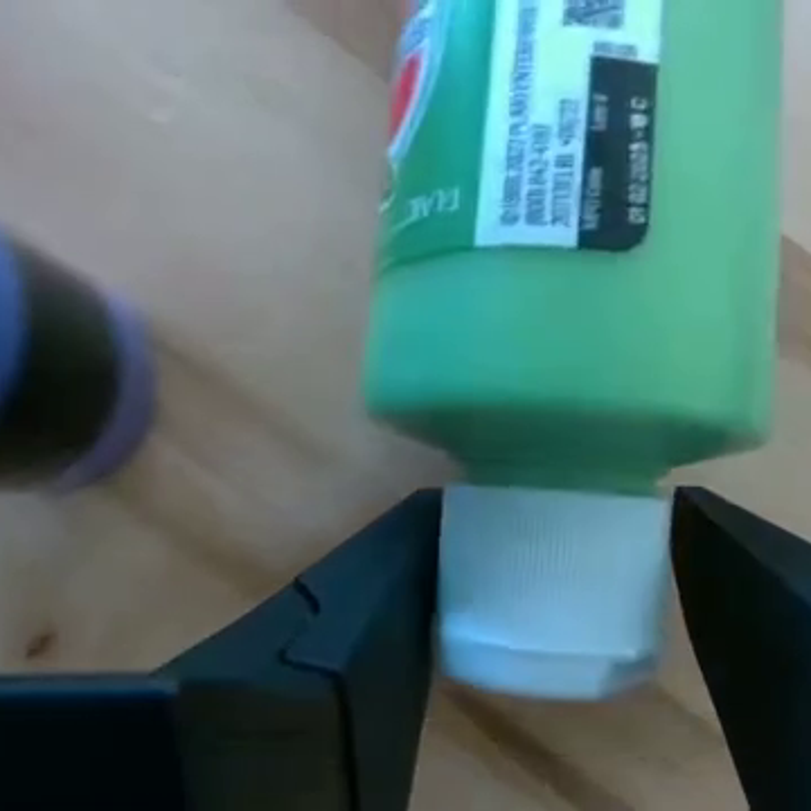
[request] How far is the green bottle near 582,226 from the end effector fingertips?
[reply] 52 millimeters
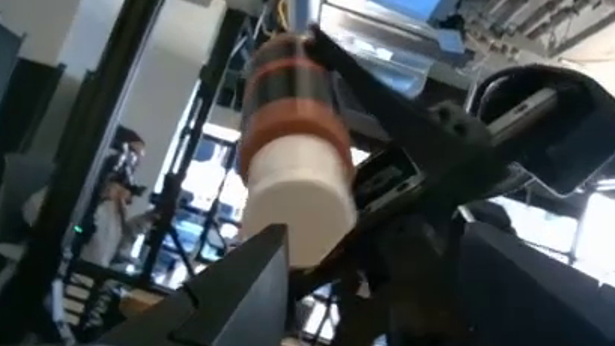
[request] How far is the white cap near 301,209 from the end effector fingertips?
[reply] 22 millimeters
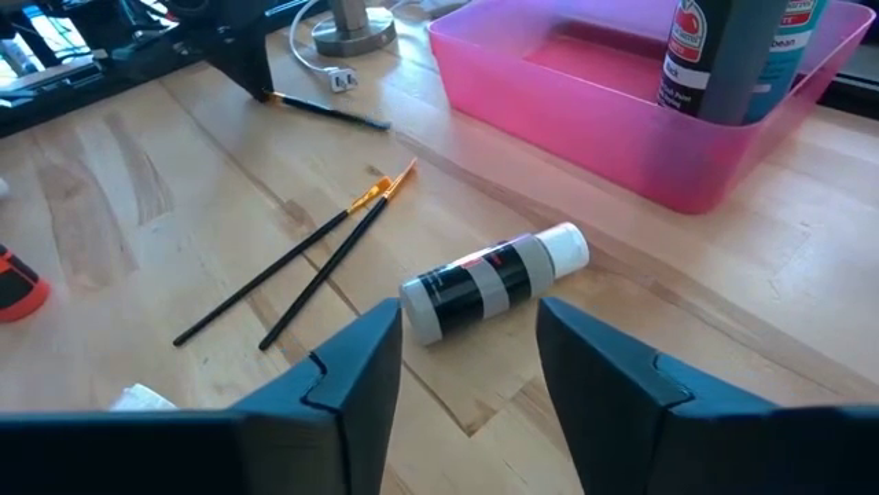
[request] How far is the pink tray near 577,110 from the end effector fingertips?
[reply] 218 millimeters
